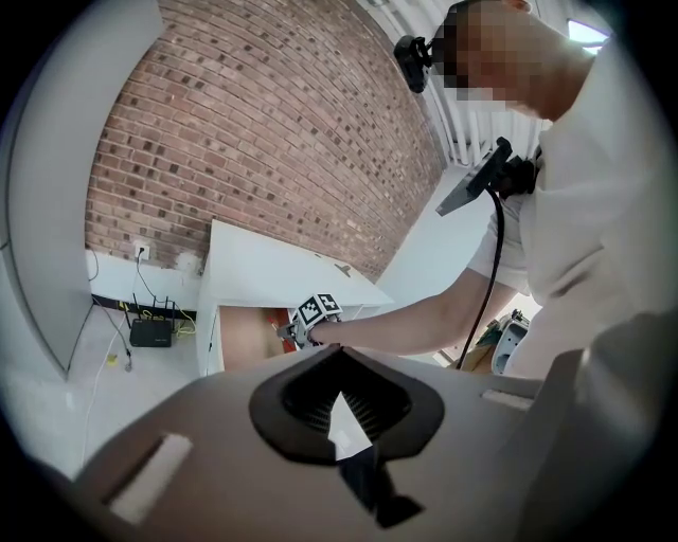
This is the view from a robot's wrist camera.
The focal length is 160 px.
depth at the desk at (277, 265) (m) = 0.71
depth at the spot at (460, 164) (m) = 1.53
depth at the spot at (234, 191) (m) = 0.73
